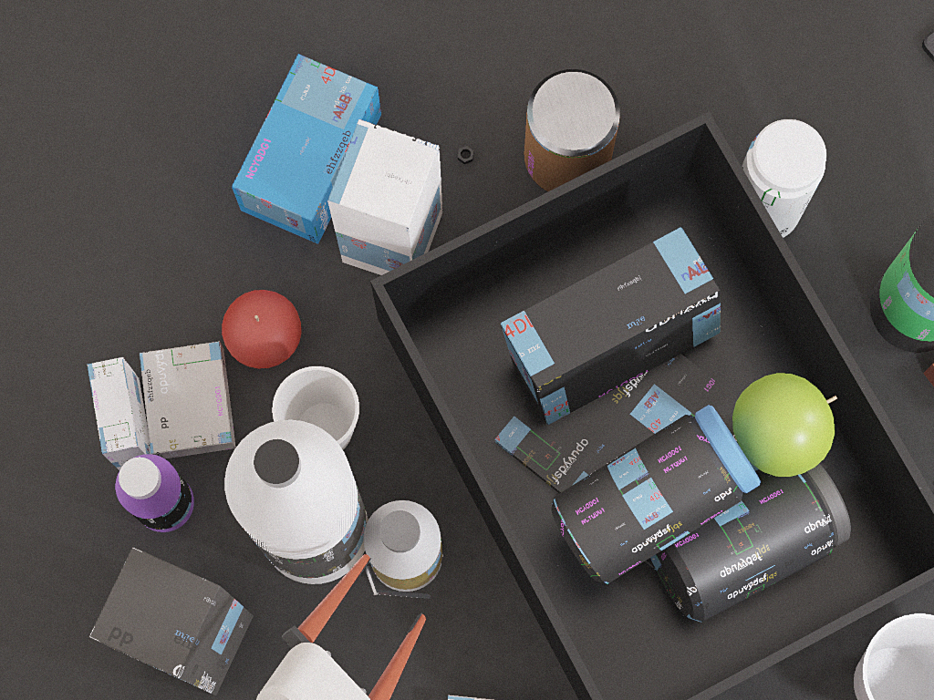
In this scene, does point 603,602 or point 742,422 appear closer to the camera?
point 742,422

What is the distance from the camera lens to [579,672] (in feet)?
4.68

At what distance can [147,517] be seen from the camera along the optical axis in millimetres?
1494

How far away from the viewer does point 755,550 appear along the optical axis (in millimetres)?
1468

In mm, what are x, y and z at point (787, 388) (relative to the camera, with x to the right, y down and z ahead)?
(239, 29, 1444)

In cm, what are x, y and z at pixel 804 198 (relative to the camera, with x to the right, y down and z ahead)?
(26.5, -11.9, 152.0)

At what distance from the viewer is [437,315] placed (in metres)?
1.61

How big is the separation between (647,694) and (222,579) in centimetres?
35.3

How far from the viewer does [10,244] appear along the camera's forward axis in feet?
5.35

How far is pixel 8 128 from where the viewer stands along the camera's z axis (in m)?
1.66

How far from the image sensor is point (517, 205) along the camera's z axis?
64.43 inches

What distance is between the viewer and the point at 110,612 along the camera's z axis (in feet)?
4.43

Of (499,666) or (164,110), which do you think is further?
(164,110)

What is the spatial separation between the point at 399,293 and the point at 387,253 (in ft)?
0.11

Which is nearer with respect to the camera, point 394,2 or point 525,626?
point 525,626

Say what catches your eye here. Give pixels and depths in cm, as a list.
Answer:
- jar (653, 495): 141.5 cm
- hex key (390, 592): 136.1 cm

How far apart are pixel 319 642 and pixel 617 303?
1.188ft

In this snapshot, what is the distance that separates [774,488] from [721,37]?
0.42 meters
